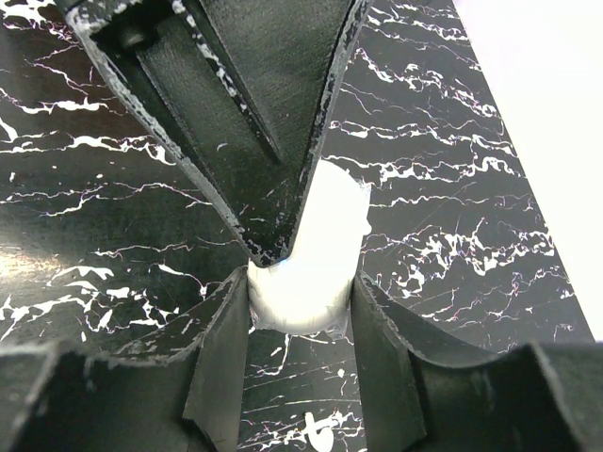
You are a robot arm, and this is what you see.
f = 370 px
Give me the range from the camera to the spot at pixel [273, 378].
295 millimetres
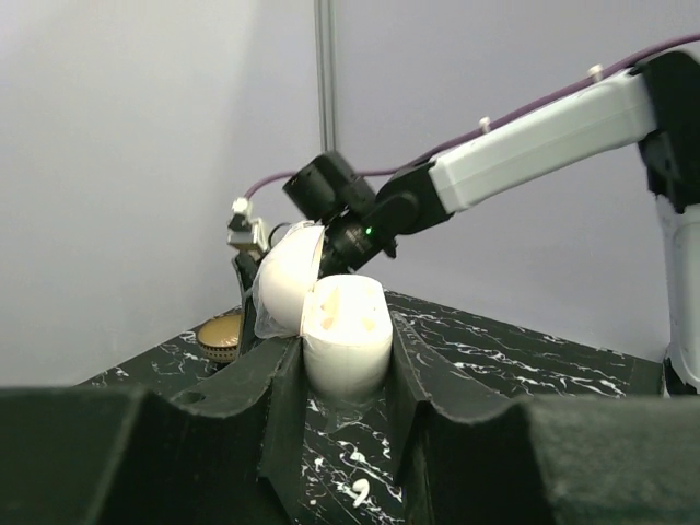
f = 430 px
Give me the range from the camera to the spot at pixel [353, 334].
106 millimetres
